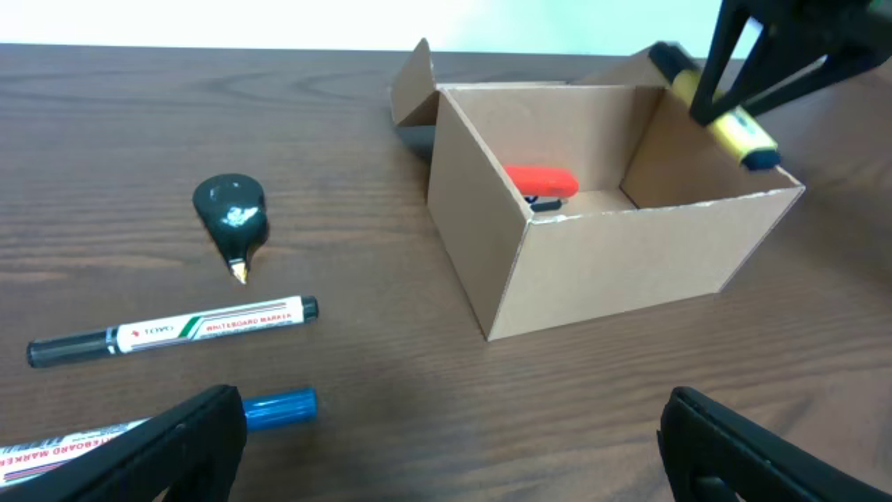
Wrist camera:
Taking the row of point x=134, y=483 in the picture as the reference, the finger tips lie above it.
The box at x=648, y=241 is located 196 mm from the end effector's fingertips.
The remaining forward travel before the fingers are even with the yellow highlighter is 211 mm.
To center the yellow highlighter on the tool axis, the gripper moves 176 mm to the right and 19 mm up.
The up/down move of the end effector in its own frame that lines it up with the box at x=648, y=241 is 33 mm down.
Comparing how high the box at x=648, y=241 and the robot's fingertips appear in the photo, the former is higher.
